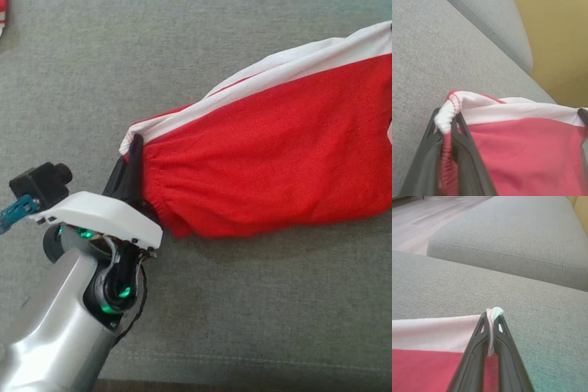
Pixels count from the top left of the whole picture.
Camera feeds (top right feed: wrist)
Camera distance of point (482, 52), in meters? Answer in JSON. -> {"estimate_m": 0.254}
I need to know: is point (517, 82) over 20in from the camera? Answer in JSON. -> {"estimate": false}
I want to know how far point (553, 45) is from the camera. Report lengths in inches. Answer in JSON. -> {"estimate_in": 29.3}
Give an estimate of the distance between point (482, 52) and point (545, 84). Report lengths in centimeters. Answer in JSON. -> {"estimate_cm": 49.2}
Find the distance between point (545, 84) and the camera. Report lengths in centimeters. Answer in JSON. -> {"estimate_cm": 69.5}
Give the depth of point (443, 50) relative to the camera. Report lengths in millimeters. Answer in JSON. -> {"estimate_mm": 172}
